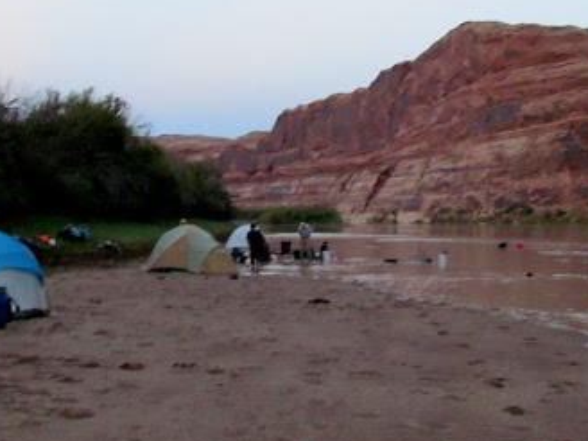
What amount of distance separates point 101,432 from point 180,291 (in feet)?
35.9

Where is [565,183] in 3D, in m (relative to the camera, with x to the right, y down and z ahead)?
(22.96, -3.11, 66.19)

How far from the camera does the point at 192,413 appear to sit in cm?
708

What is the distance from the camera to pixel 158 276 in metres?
20.6

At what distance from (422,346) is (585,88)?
225 ft

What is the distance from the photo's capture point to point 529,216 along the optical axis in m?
67.0

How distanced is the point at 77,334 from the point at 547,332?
6768 millimetres

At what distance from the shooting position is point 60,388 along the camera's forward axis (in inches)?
318

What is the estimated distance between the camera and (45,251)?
24689mm

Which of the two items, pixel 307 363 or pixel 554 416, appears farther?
pixel 307 363

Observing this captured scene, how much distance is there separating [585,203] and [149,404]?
202 ft

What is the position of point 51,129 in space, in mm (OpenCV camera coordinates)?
(-12294, -4619, 40379)

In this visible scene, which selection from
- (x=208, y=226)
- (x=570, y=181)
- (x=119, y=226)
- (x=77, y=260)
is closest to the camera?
(x=77, y=260)

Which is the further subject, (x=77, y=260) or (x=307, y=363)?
(x=77, y=260)

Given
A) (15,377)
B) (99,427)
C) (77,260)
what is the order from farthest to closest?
(77,260) > (15,377) > (99,427)

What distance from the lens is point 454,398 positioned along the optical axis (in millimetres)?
7561

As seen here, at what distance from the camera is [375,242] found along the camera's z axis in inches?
1639

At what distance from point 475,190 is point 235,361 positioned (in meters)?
66.9

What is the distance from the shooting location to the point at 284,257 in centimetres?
2909

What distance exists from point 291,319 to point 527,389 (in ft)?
18.0

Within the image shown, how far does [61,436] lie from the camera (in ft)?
21.0

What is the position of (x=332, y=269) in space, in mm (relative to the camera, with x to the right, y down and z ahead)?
(1179, 1475, 24262)
